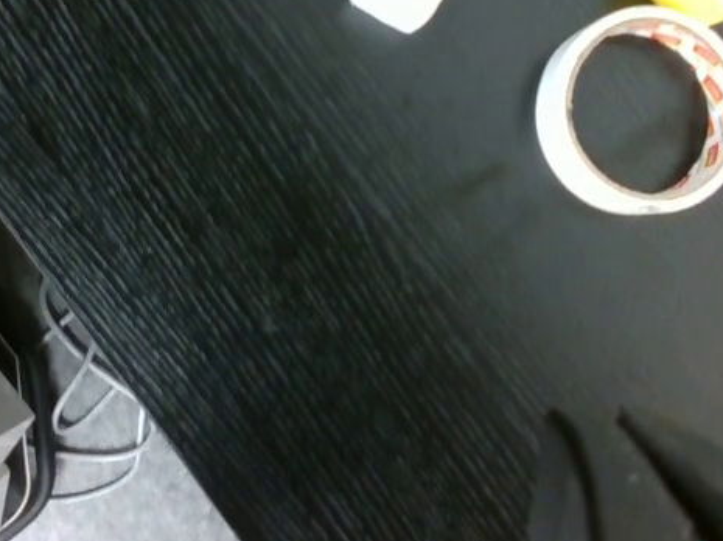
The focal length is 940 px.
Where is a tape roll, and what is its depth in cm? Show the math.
Location: (664, 25)
Edge pixels: (635, 8), (635, 215)
Size in pixels = 215 - 8 = 207 px
True size ≈ 9.7 cm
Distance = focal length × true size / size in pixels = 940 × 9.7 / 207 = 44.0 cm
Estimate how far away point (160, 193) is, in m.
0.426
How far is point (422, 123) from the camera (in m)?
0.444
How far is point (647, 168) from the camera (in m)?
0.459
